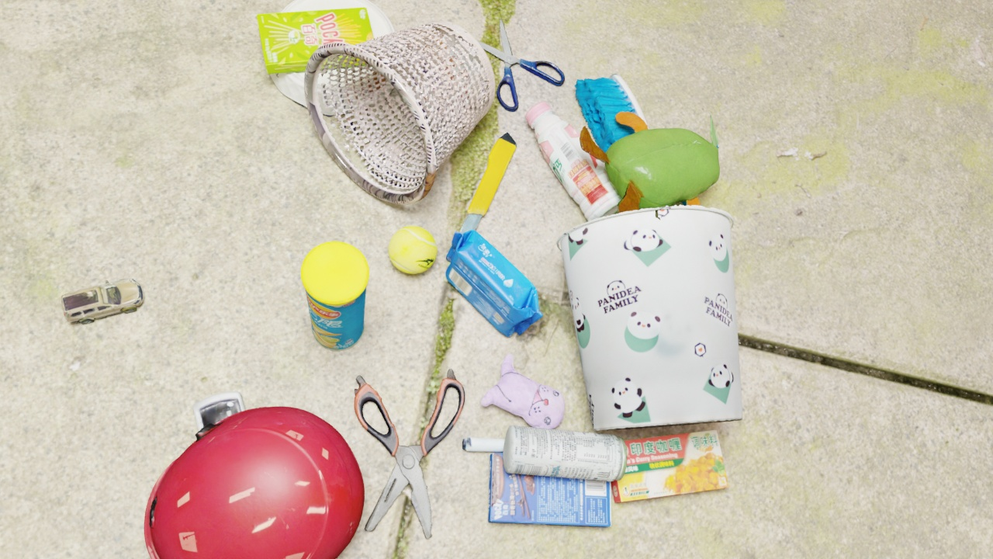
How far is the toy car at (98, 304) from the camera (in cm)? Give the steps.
Edges: (63, 312), (143, 292)
Actual size parallel to the image plane ≈ 10.2 cm
Apparent size = √((143 − 63)² + (312 − 292)²) = 82 px
Focal length ≈ 710 px
Depth = focal length × actual size / apparent size = 710 × 10.2 / 82 = 88.3 cm
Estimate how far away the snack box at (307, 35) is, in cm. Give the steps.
Edges: (261, 43), (373, 35)
Actual size parallel to the image plane ≈ 16.1 cm
Apparent size = √((373 − 261)² + (43 − 35)²) = 112 px
Depth = focal length × actual size / apparent size = 710 × 16.1 / 112 = 102.1 cm
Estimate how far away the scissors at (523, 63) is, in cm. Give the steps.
Edges: (499, 24), (565, 79)
Actual size parallel to the image plane ≈ 13.5 cm
Apparent size = √((565 − 499)² + (79 − 24)²) = 86 px
Depth = focal length × actual size / apparent size = 710 × 13.5 / 86 = 111.5 cm
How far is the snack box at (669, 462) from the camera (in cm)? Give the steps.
Edges: (611, 483), (725, 468)
Actual size parallel to the image plane ≈ 15.2 cm
Apparent size = √((725 − 611)² + (483 − 468)²) = 115 px
Depth = focal length × actual size / apparent size = 710 × 15.2 / 115 = 93.8 cm
